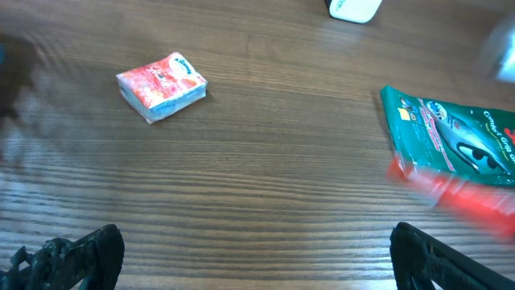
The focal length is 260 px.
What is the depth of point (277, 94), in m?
0.33
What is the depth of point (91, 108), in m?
0.25
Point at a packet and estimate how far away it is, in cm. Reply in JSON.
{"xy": [162, 85], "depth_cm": 25.2}
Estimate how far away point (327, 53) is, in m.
0.40
